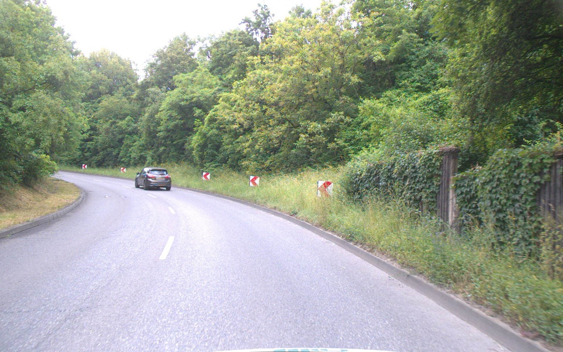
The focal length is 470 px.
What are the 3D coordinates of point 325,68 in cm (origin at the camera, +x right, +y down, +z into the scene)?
(220, -563, 2681)

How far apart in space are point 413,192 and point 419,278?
12.6ft

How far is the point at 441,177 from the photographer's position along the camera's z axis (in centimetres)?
912

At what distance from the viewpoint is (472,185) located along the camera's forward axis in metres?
8.19

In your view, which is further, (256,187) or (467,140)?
(256,187)

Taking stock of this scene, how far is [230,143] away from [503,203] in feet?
98.9

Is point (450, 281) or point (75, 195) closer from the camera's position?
point (450, 281)

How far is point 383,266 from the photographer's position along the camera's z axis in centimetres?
787

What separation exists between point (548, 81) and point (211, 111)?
32642 millimetres

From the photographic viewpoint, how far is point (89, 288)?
20.7 ft

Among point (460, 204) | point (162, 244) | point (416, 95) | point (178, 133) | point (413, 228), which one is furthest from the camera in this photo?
point (178, 133)

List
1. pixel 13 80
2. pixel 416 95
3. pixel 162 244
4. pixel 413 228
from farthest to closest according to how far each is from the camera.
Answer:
pixel 416 95 → pixel 13 80 → pixel 162 244 → pixel 413 228

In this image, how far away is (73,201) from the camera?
1968 centimetres

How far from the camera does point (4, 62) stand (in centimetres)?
1304

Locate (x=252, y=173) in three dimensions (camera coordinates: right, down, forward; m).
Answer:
(-2.15, 0.05, 30.54)

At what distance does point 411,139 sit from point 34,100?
36.5 ft

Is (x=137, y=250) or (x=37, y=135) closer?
(x=137, y=250)

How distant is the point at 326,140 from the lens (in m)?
23.5

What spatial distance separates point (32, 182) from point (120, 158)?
121 feet

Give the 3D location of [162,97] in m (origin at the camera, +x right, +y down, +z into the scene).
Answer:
(-13.21, -7.74, 50.79)

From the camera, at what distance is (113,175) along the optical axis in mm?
50754

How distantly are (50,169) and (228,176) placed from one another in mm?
15002

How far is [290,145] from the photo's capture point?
97.4 ft
